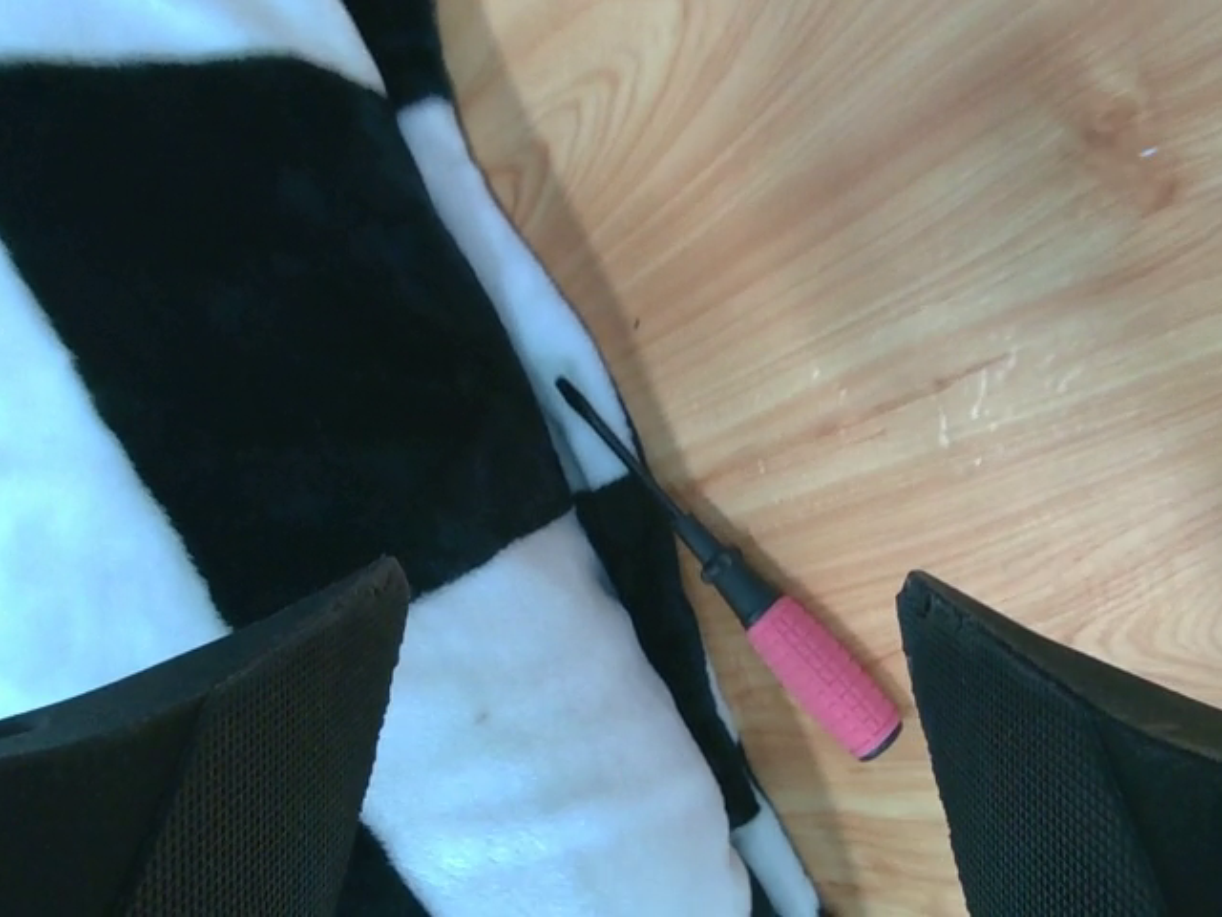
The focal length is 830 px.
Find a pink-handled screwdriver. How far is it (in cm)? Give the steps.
Location: (812, 673)
Edges: (558, 382), (886, 747)
Span in the image = √((886 - 558)² + (747 - 382)²) = 491 px
Physical span ≈ 16.0 cm
Distance from the camera = focal length × physical span / span in the image = 830 × 16.0 / 491 = 27.0 cm
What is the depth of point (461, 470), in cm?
23.3
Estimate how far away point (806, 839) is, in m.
0.31
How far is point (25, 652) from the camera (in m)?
0.17
